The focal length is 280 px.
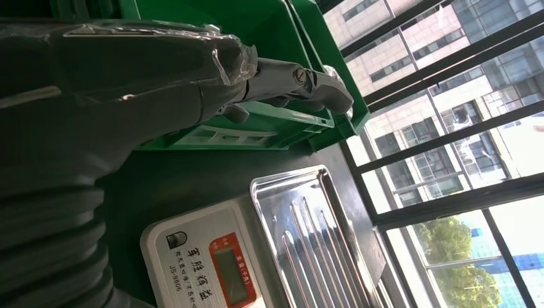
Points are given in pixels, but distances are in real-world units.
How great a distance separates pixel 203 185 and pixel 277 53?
1.170 feet

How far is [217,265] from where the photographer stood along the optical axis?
0.255 meters

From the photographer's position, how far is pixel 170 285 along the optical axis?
0.237 meters

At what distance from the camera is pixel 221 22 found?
0.556m

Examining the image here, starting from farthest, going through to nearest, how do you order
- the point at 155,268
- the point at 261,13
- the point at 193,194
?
the point at 261,13 > the point at 193,194 > the point at 155,268

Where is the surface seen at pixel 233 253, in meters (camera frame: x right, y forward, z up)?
(-0.038, 0.263, -0.092)

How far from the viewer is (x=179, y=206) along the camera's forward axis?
31.0cm

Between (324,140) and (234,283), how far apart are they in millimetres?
452

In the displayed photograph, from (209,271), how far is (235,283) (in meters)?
0.027

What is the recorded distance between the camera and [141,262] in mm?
252

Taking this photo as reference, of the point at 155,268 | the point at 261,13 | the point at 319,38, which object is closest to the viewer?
the point at 155,268

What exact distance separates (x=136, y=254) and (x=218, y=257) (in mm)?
74

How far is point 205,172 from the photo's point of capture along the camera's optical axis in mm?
367

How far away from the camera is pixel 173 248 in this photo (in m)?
0.247

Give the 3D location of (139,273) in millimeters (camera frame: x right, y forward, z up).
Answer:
(-120, 246, -105)

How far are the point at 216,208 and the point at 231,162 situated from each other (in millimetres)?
154

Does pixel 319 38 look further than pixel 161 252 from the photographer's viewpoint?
Yes

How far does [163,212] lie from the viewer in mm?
292

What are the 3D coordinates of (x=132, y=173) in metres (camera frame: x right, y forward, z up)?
(-0.144, 0.281, -0.017)

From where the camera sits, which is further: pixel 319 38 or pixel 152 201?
pixel 319 38

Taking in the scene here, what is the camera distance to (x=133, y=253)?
0.250 meters
